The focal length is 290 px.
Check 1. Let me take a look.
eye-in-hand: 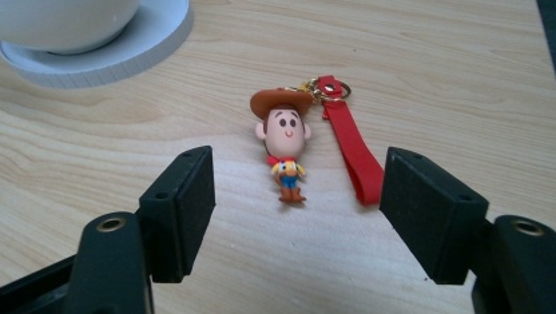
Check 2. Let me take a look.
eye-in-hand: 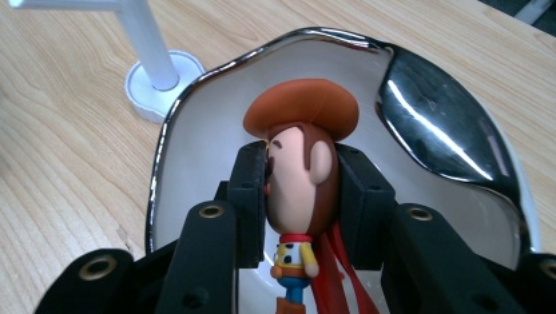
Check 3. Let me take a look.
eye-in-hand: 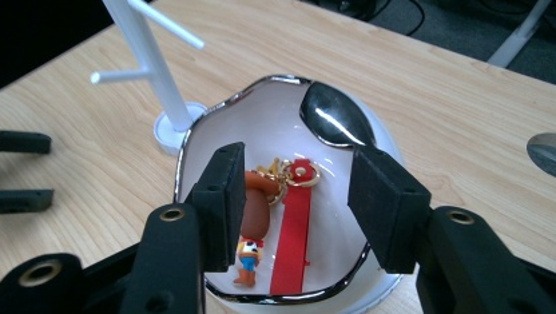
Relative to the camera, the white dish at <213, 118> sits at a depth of 18.8 cm.
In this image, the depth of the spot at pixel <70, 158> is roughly 29.5 cm.
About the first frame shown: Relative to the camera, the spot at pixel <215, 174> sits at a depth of 18.5 cm.
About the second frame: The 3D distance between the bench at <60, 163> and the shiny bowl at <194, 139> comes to 13.6 cm.
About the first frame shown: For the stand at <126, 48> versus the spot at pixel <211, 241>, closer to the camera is the spot at pixel <211, 241>.
